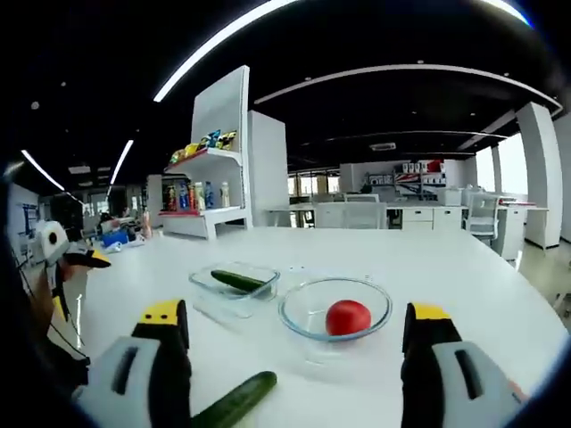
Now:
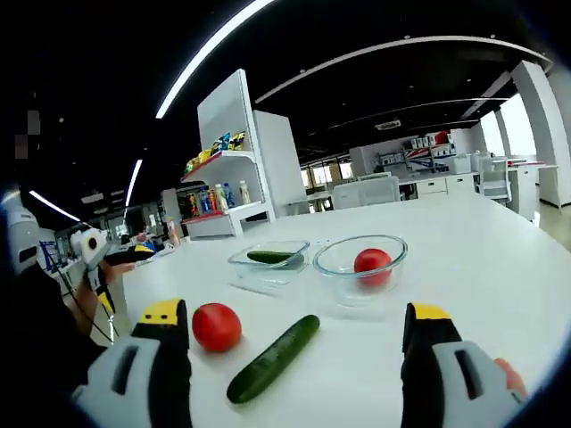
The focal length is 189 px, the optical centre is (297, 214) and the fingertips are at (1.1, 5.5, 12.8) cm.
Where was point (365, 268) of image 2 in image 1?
[338, 329]
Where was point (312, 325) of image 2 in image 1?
[268, 383]
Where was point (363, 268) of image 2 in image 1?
[336, 328]
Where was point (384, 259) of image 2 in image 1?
[363, 315]
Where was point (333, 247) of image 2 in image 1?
[305, 288]
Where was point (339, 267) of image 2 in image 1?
[308, 309]
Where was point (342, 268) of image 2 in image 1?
[311, 313]
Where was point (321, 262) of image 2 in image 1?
[288, 311]
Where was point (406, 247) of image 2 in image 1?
[390, 306]
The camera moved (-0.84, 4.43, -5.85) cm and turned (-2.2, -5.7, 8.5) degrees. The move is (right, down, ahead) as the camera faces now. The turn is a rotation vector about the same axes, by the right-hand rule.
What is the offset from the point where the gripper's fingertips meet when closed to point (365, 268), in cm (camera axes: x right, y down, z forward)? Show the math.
Match in image 1: (338, 329)
Lens distortion: too large to triangulate
Estimated depth ≈ 28.2 cm
Right of the camera ≈ 11.0 cm
Down from the camera ≈ 8.8 cm
From the fingertips = (right, down, depth) - fingertips = (11.0, 8.8, 28.2) - (1.1, 5.5, 12.8) = (9.9, 3.3, 15.4) cm
Would the fingertips close on that exact spot? no
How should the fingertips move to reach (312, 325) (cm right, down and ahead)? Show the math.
Match in image 1: (268, 383)
Lens distortion: too large to triangulate
Estimated depth ≈ 20.9 cm
Right of the camera ≈ 2.0 cm
Down from the camera ≈ 14.2 cm
From the fingertips = (right, down, depth) - fingertips = (2.0, 14.2, 20.9) - (1.1, 5.5, 12.8) = (0.9, 8.7, 8.1) cm
Would the fingertips close on that exact spot? no
